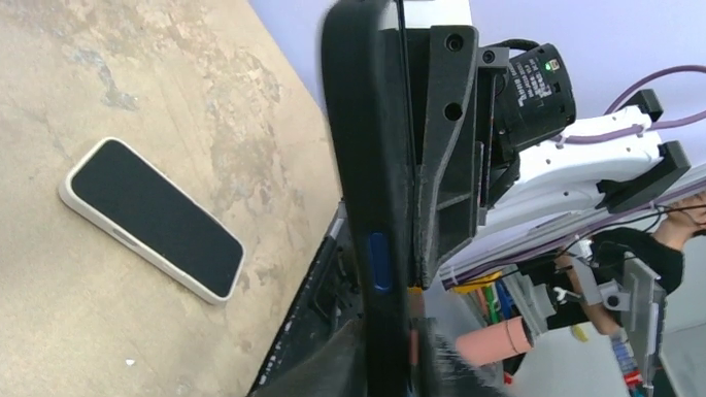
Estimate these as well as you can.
1. Euclidean distance, fingertips → the blue side button at [379, 246]? Answer in a sentence.
The straight-line distance between the gripper tips and the blue side button at [379, 246] is 54 mm.
2. How far does the TCP still need to travel forward to reach the level of the phone at [114, 188]? Answer in a sentence.
To be level with the phone at [114, 188], the gripper must still advance 177 mm.
3. left or right of the gripper, the phone at [114, 188]? Answer in a sentence.
The lateral correction needed for the phone at [114, 188] is to the left.
